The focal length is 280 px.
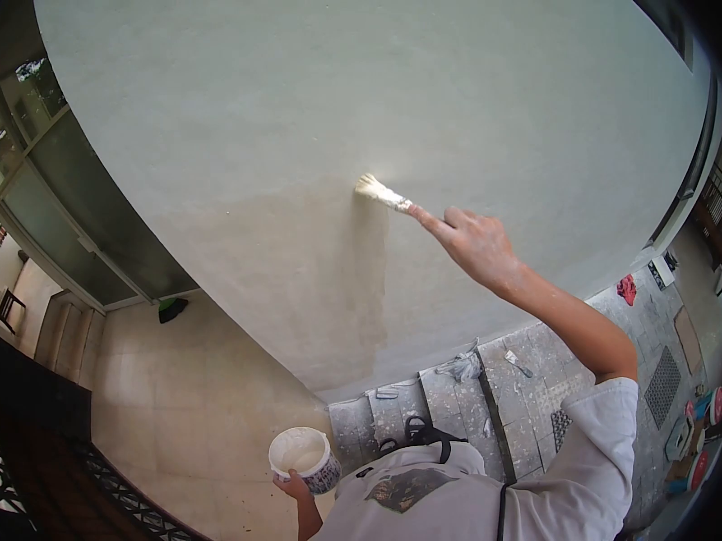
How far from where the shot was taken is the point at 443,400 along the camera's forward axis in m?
1.334

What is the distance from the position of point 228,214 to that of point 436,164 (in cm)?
32.2

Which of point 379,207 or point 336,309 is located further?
point 336,309

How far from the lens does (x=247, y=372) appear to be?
2.102m

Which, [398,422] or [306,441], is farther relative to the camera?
[398,422]

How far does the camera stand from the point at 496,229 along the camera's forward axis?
29.2 cm

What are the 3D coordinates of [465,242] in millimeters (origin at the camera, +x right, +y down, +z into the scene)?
(116, -30, 291)

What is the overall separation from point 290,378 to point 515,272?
209.2 cm

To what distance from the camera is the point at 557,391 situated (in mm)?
1138

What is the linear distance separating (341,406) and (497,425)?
1015 millimetres

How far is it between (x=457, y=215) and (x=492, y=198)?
0.745 ft

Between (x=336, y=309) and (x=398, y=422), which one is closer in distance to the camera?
(x=336, y=309)

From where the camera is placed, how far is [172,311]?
2.473 metres

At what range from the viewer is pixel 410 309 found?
0.782 m

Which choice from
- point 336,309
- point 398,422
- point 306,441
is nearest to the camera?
point 336,309

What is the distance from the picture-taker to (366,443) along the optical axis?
1.529 m

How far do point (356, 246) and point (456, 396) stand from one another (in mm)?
1228

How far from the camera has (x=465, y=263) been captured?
1.004ft

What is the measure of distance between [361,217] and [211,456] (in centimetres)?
253.6

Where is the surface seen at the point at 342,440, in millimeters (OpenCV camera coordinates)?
(-98, 1099, 1548)

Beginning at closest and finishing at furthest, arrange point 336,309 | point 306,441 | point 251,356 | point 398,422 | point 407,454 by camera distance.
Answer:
1. point 407,454
2. point 336,309
3. point 306,441
4. point 398,422
5. point 251,356

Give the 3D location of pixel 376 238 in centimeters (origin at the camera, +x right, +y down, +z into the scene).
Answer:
(2.8, -5.7, 50.2)

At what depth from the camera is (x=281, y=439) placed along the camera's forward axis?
743mm
